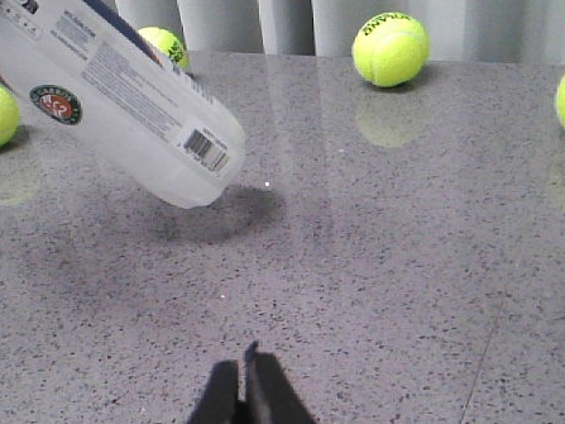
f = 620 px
Need depth of the surface at (456, 218) from the camera. (in meters) Roughly is fine. About 0.41 m.
closest to cam between the surface at (416, 208) and the surface at (387, 357)? The surface at (387, 357) is nearer the lens.
Find the distance between the surface at (330, 91) and the camera. (in meters) Roughly is fine. That's 0.61 m.
Figure out whether the surface at (234, 138) or the surface at (539, 337) is nearer the camera. Looks like the surface at (539, 337).
How far is the surface at (343, 100) from me, looking through this camera? (in meters) Roughly is fine. Approximately 0.59 m.
